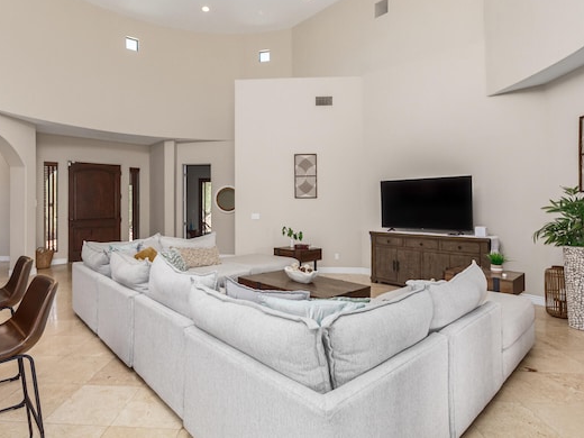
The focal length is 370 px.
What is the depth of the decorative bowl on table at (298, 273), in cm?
402.3
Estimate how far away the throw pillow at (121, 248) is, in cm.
434.0
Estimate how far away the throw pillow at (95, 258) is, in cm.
380.1
